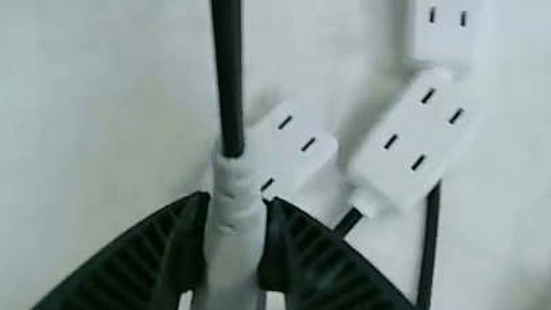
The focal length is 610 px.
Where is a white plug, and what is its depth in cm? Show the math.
Location: (410, 147)
Endpoints: (358, 209), (462, 89)
Size in the image = sqrt((462 - 358)^2 + (209 - 89)^2) = 159 px
Physical size ≈ 6.1 cm
Depth = focal length * physical size / size in the image = 610 * 6.1 / 159 = 23.4 cm
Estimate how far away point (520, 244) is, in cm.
22.3
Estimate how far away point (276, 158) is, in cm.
23.1
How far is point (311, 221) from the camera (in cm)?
12.3
